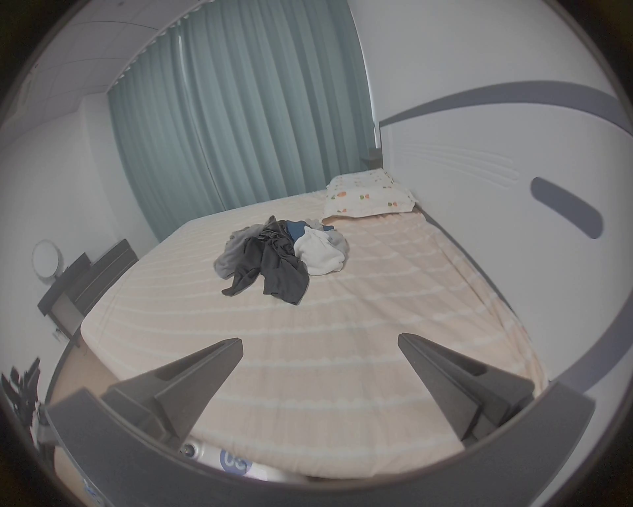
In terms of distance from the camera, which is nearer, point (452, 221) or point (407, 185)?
point (452, 221)

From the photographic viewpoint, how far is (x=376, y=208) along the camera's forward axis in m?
0.711

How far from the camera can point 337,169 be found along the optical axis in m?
1.533

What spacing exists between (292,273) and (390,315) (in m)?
0.283

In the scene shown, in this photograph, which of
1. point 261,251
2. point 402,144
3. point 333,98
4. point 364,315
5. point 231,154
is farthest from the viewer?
point 231,154

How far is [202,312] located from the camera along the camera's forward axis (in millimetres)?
451

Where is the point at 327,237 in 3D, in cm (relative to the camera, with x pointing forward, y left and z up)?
(53.1, -3.7, 5.0)

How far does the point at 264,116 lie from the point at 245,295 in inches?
62.17

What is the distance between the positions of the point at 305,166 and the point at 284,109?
0.560 meters

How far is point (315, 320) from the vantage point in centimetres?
37.2

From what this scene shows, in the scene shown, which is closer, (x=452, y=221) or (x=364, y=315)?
(x=364, y=315)

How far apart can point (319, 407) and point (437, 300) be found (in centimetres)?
32.7

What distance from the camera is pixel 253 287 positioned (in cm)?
50.5

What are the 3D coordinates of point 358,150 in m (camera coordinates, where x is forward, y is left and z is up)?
(1.429, -0.402, 0.967)

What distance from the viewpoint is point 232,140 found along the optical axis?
4.533ft

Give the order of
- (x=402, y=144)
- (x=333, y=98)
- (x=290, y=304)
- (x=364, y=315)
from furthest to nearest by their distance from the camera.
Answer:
(x=333, y=98)
(x=402, y=144)
(x=290, y=304)
(x=364, y=315)

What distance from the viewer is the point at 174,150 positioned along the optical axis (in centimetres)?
141.2

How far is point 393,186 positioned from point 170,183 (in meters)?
2.453

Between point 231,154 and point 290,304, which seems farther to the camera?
point 231,154

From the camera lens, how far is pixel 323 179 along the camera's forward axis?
1563 millimetres

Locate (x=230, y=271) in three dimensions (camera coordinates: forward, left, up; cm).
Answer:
(57.1, 30.6, -6.5)

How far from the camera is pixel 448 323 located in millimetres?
282

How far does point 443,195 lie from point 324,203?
667 millimetres
